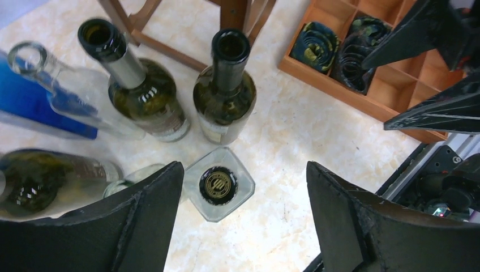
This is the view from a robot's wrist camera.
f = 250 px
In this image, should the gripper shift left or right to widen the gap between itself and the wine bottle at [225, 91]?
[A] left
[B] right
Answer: B
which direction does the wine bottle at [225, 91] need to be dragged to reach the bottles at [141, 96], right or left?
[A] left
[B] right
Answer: A
